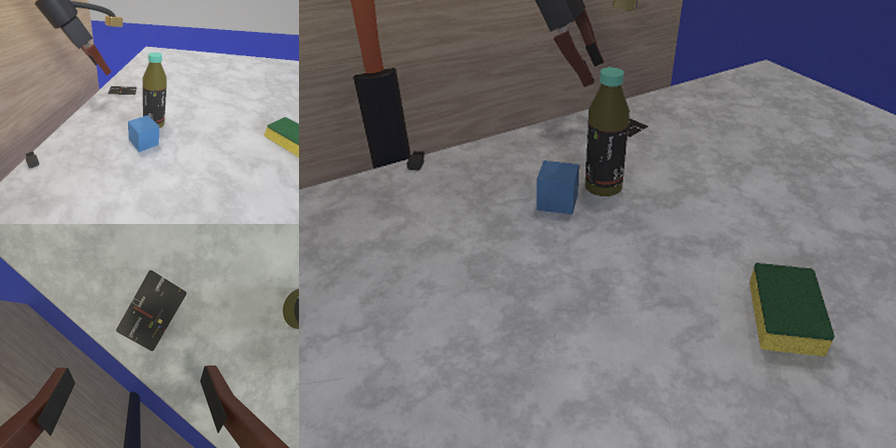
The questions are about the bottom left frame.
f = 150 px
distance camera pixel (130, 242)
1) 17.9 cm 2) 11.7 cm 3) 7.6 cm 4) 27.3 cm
1
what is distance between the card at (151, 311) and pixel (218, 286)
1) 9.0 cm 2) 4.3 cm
1
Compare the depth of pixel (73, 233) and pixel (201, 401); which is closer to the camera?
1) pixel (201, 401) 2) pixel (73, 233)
2
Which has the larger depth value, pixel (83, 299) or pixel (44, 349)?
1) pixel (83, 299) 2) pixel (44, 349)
2
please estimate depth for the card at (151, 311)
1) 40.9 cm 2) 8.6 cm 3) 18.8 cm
3
